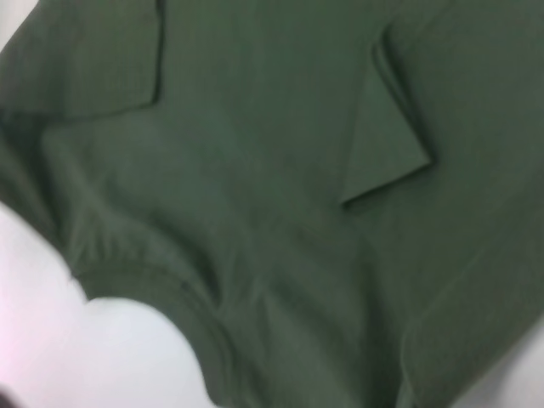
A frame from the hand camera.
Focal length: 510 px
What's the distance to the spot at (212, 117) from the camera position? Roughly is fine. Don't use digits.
Thirty-three centimetres.
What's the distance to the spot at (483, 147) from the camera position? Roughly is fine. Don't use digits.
Twenty-three centimetres.
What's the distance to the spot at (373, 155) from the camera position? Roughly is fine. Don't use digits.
Twenty-six centimetres.
